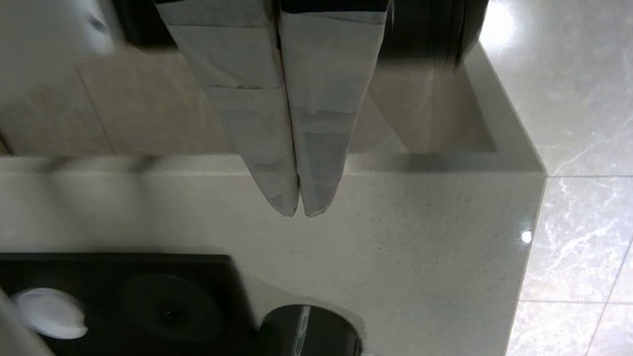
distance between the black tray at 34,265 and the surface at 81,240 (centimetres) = 8.8
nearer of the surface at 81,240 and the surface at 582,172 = surface at 81,240
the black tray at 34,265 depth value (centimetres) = 59.4
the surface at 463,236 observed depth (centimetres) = 46.2
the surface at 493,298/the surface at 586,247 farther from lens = surface at 586,247
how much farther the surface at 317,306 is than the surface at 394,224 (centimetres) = 9.9
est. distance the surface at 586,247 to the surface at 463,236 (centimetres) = 134.2
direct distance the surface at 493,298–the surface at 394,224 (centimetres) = 16.2
